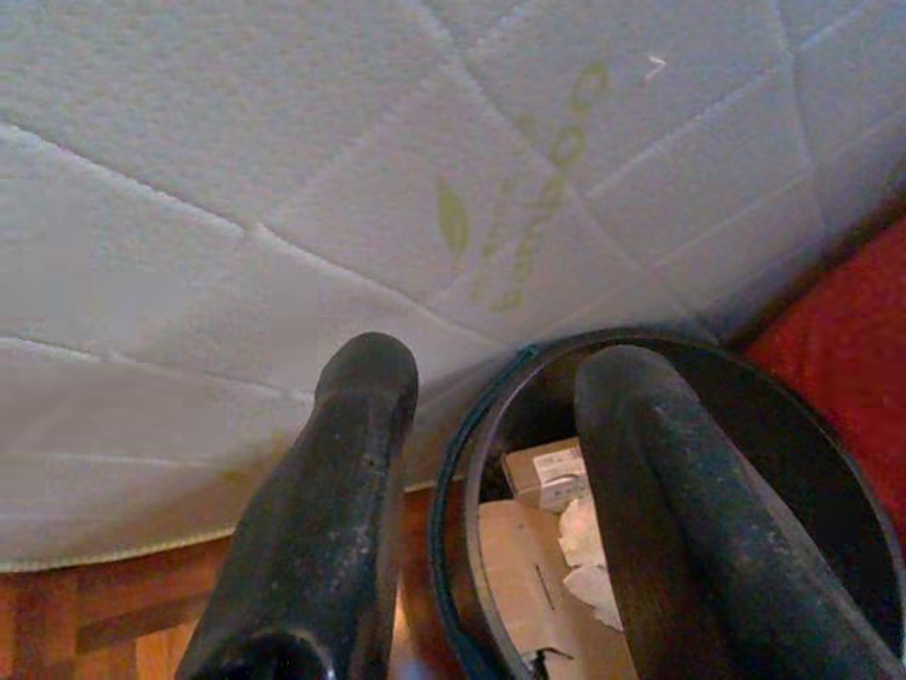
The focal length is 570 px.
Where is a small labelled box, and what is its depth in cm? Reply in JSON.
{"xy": [545, 475], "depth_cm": 48.6}
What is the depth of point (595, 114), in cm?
22.9
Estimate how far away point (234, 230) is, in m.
0.23
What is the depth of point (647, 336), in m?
0.42
